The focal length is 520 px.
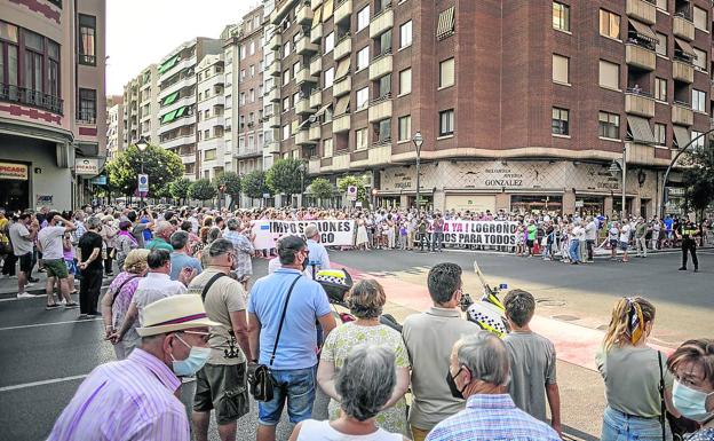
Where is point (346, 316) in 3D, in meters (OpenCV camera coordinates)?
(-0.15, 1.34, 7.29)

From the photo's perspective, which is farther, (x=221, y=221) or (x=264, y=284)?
(x=221, y=221)

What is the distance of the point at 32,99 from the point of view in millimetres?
18719

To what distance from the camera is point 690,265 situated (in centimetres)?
1997

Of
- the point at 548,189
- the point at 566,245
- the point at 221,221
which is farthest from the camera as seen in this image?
the point at 548,189

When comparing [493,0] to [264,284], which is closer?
[264,284]

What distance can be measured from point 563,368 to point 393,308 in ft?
14.2

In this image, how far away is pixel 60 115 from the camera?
2033 cm

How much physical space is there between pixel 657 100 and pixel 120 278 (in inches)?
1685

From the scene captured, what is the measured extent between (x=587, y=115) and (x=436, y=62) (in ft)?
34.5

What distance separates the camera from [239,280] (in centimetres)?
932

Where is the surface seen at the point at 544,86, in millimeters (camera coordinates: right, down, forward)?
(11632, -8324, 32469)

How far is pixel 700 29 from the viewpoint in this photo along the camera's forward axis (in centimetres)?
4431

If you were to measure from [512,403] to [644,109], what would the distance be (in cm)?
4143

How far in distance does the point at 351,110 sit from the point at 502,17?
14.4 m

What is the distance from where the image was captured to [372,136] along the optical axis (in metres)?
40.8

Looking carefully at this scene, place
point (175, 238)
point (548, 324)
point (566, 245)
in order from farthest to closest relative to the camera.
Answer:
point (566, 245) > point (548, 324) > point (175, 238)

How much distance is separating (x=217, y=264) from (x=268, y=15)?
2705 inches

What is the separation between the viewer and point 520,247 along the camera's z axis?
23.8m

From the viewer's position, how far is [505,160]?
3372 centimetres

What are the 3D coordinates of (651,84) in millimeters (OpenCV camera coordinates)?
(21670, -10014, 38406)

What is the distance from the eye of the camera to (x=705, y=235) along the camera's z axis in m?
32.9

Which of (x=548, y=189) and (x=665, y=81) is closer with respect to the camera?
(x=548, y=189)
